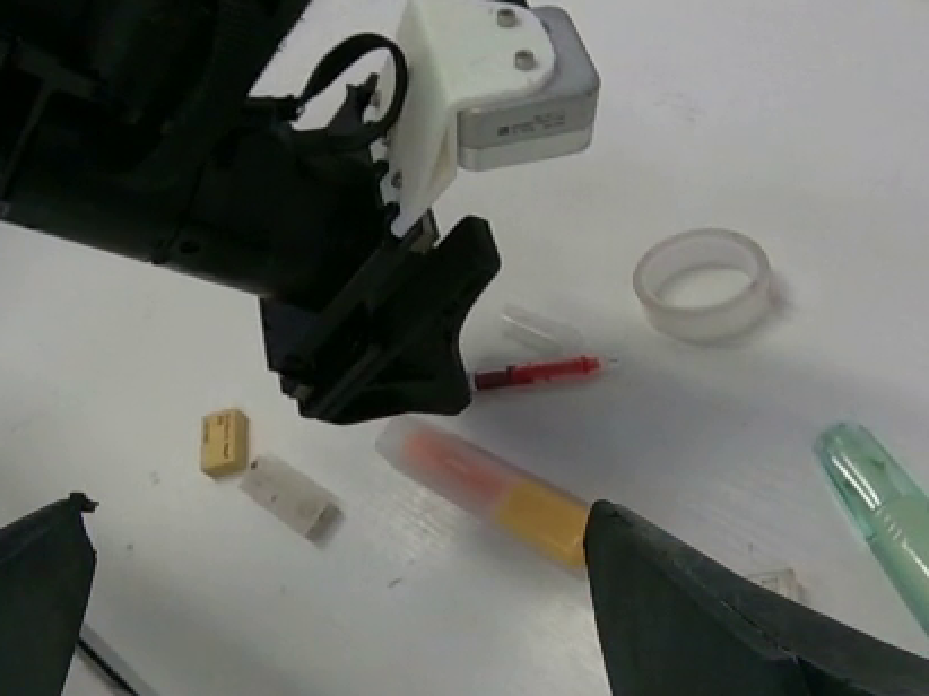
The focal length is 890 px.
what's the forward distance to the green marker from the fingertips along the gripper's axis
In metres, please. Return JSON. -> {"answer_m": 0.08}
Estimate the left/right move needed to align the gripper with the green marker. In metres, please. Return JSON. Positive means right. -> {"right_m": 0.19}
